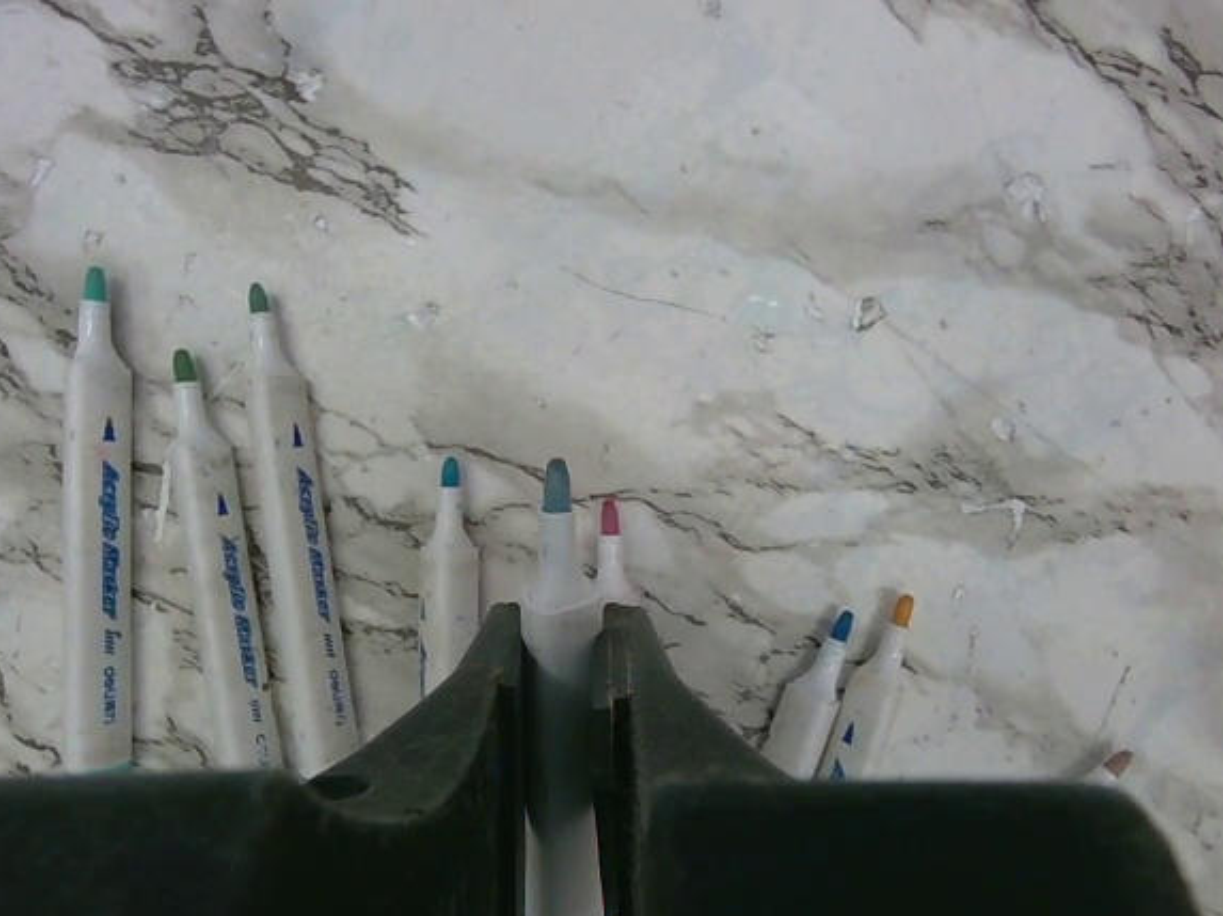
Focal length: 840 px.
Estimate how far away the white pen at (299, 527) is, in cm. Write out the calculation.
Actual size: about 1.2 cm
Edge pixels: (265, 533), (326, 523)
Size in the image = sqrt((326 - 265)^2 + (533 - 523)^2) = 62 px
Depth = focal length * actual size / size in the image = 840 * 1.2 / 62 = 16.3 cm
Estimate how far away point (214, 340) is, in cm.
18.1
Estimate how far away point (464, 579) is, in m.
0.181
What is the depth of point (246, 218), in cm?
17.9
